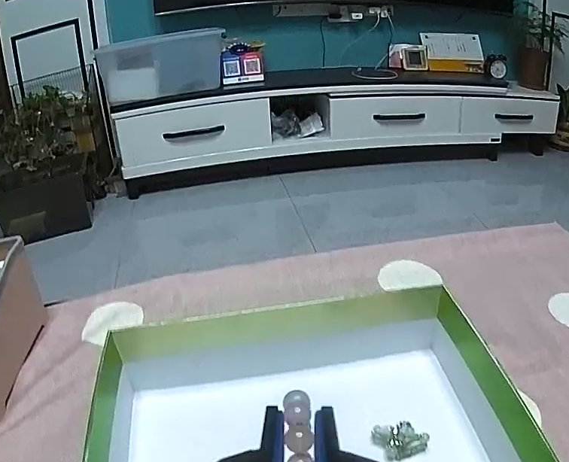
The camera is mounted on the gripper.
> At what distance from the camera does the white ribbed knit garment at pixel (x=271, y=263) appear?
I don't see any white ribbed knit garment in this image.
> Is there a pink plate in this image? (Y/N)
N.
